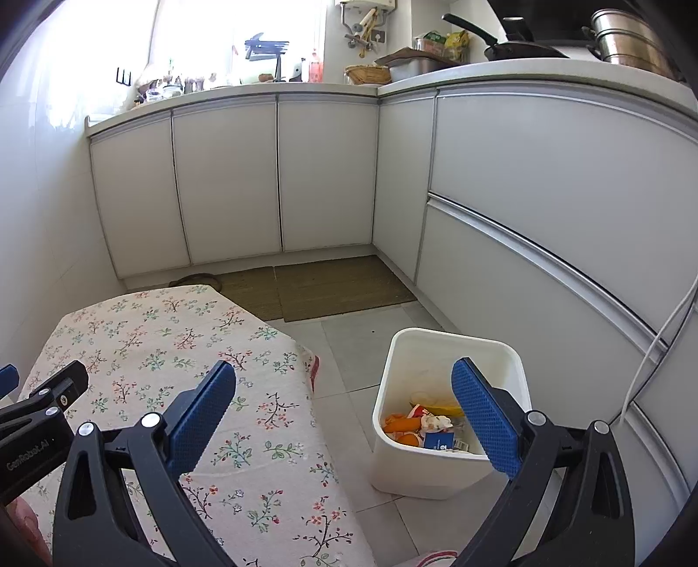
Q1. closer to camera: point x=533, y=180 or point x=121, y=257?
A) point x=121, y=257 B) point x=533, y=180
A1. B

Q2. Depth to point x=415, y=460, please.
A) 270 mm B) 136 mm
A2. A

Q3. Which object, point x=535, y=227 or point x=286, y=179, has more distance to the camera?
A) point x=535, y=227 B) point x=286, y=179
A3. B

Q4. At what distance from the camera does point x=422, y=315 appear?
A) 516 mm B) 911 mm C) 1609 mm
A4. B

Q5. If I'm looking through this camera, how far away is point x=410, y=298?
A) 989 mm B) 599 mm
A5. A

